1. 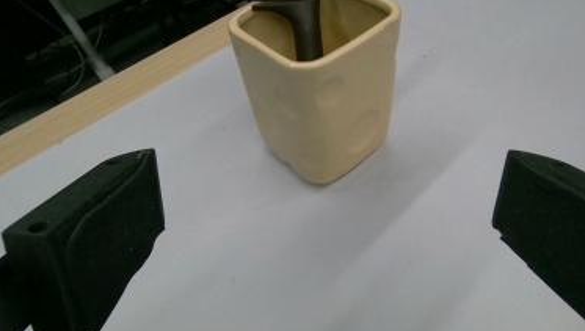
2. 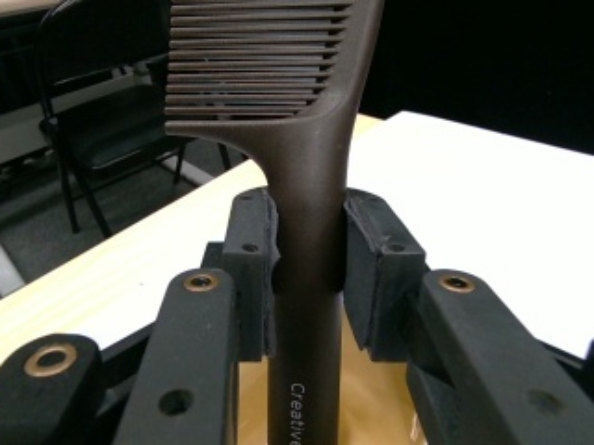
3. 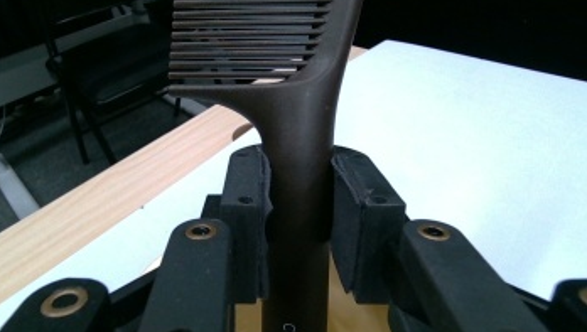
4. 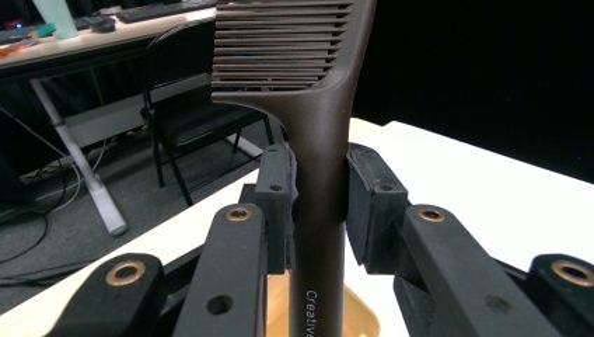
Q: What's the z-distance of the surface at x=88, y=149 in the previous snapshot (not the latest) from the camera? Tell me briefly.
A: About 56.4 in.
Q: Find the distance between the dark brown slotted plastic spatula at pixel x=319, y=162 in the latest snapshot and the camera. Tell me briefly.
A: Roughly 3.8 in from the viewpoint.
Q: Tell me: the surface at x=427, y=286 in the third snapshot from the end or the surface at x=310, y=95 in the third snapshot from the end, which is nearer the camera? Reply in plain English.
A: Should be the surface at x=427, y=286 in the third snapshot from the end.
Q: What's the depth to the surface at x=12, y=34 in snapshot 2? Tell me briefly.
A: Roughly 29.7 in.
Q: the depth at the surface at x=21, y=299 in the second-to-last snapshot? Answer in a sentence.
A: The surface at x=21, y=299 in the second-to-last snapshot sits about 9.1 in away.
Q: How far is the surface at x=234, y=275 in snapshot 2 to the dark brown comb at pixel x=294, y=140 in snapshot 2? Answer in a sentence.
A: I'd say 1.4 in.
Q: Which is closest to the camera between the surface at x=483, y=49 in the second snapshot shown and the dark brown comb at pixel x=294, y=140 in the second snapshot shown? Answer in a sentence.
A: The dark brown comb at pixel x=294, y=140 in the second snapshot shown is nearer the lens.
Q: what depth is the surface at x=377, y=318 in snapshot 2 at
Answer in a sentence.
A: Its depth is about 3.3 in.
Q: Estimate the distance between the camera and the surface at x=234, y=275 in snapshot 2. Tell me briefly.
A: Somewhere near 3.1 in.
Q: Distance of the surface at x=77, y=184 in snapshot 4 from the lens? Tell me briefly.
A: Estimated at 61.6 in.
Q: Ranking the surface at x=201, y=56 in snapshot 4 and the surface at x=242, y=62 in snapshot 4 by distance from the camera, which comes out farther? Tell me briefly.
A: the surface at x=201, y=56 in snapshot 4
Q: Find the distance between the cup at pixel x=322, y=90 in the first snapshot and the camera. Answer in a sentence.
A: The camera is 7.0 in from the cup at pixel x=322, y=90 in the first snapshot.
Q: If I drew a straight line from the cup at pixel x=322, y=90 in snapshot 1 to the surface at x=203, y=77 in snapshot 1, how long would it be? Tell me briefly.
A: Best guess: 8.5 in.
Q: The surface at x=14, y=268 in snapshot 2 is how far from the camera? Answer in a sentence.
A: It's 48.2 in away.
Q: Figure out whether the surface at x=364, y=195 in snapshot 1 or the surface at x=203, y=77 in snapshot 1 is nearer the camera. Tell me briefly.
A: Closer: the surface at x=364, y=195 in snapshot 1
